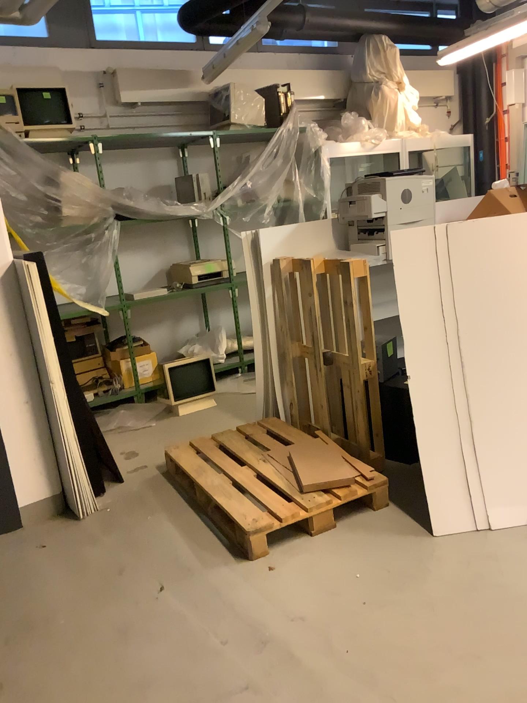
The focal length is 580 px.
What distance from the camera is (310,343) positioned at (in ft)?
11.8

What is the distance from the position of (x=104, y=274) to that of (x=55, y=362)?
1.82m

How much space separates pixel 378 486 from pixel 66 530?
5.41 feet

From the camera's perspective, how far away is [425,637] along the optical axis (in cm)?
203

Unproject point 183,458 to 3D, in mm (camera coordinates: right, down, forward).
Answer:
(-459, 673, 3416)

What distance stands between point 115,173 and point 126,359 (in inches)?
59.8

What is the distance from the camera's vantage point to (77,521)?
10.3 ft

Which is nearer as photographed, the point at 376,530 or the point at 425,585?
the point at 425,585

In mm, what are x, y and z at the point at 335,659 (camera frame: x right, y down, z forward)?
(247, 1074, 1987)

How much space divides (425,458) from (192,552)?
1165 millimetres

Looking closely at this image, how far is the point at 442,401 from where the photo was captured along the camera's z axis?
2695 millimetres

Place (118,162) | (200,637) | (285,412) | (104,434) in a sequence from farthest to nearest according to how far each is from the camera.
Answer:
1. (118,162)
2. (104,434)
3. (285,412)
4. (200,637)

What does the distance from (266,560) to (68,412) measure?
130 cm

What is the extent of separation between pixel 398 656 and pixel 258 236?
2559 millimetres

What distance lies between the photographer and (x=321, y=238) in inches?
152

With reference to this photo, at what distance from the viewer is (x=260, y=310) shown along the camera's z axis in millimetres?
3873

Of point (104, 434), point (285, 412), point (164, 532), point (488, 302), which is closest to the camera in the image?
point (488, 302)

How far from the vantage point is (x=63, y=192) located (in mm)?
4379

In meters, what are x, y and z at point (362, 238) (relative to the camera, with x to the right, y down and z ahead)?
(0.65, -0.68, 3.77)

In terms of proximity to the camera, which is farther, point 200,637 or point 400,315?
point 400,315

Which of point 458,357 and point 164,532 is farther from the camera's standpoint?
point 164,532

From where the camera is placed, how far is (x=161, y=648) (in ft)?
7.04

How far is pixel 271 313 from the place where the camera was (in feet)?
12.6
